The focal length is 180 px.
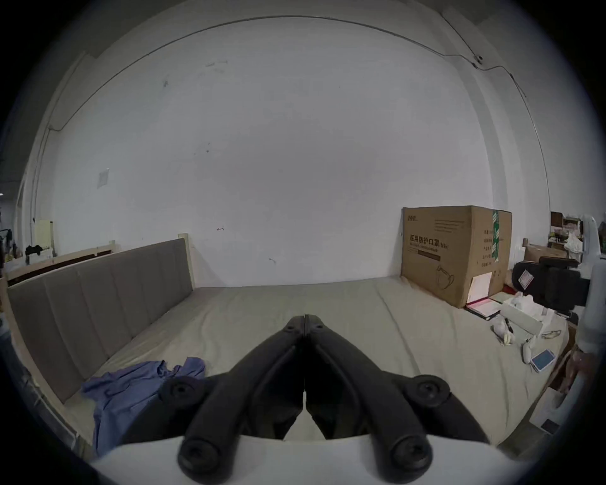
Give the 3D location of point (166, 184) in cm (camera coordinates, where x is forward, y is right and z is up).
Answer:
(100.8, -99.2, 42.9)

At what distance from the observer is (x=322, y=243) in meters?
1.145

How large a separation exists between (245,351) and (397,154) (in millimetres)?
1462

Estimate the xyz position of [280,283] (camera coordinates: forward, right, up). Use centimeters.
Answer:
(116.1, -15.1, -26.4)

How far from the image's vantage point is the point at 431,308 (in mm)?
677

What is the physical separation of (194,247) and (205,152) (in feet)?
2.152

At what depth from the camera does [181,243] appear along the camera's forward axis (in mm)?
978

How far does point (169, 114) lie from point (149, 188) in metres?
0.630

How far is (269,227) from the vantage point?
1.109 meters

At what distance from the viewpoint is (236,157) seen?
1.031m

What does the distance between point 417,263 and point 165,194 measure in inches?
70.90

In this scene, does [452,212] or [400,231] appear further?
[400,231]

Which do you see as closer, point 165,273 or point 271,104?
point 165,273

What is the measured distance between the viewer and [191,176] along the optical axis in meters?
1.020

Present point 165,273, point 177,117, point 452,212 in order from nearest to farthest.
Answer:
point 452,212 < point 165,273 < point 177,117

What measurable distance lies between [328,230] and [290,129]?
722mm

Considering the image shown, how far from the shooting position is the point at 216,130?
3.243 ft

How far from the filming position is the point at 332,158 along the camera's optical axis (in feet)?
3.533

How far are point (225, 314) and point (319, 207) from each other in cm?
81.1

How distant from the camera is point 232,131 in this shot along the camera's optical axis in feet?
3.285

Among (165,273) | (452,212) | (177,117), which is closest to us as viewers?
(452,212)

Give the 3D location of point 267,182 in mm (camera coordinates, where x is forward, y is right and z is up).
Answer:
(1071, -227, 379)

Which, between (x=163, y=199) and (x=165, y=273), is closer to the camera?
(x=165, y=273)
